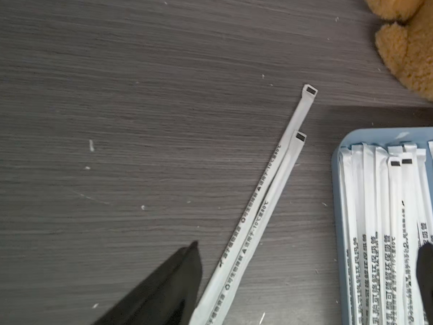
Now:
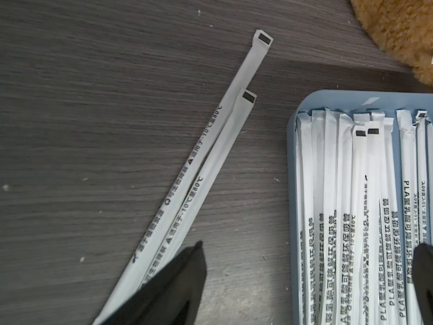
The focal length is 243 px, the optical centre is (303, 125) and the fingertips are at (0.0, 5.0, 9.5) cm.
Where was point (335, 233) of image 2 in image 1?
[377, 252]
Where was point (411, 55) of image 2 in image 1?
out of view
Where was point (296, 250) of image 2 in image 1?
[344, 266]
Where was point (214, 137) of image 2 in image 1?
[276, 169]
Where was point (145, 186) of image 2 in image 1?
[227, 208]
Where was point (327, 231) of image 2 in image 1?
[370, 251]
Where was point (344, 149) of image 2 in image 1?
[381, 178]
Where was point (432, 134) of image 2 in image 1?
out of view
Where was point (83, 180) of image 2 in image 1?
[187, 202]
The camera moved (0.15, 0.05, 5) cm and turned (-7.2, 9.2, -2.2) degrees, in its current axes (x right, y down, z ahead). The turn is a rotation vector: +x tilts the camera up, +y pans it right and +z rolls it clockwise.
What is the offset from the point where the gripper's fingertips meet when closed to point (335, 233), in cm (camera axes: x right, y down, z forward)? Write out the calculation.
Same point in image 1: (377, 252)
Lens distortion: small, but non-square pixels can throw off triangulation
Estimated depth ≈ 20.9 cm
Right of the camera ≈ 2.8 cm
Down from the camera ≈ 8.7 cm
From the fingertips = (right, down, depth) − fingertips = (2.8, 8.7, 20.9) − (0.0, 5.0, 9.5) = (2.8, 3.7, 11.4) cm
Between the fingers? no
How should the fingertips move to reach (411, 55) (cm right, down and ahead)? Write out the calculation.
Same point in image 1: out of view, so can't triangulate
Estimated depth ≈ 21.6 cm
Right of the camera ≈ 9.6 cm
Down from the camera ≈ -5.8 cm
From the fingertips = (right, down, depth) − fingertips = (9.6, -5.8, 21.6) − (0.0, 5.0, 9.5) = (9.6, -10.8, 12.1) cm
Between the fingers? no
